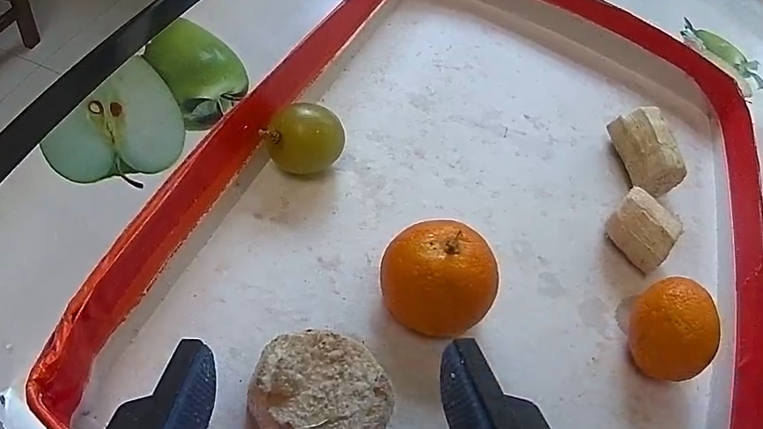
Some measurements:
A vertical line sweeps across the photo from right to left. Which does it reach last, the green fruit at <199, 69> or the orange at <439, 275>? the green fruit
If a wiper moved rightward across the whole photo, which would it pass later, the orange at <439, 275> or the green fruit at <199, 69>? the orange
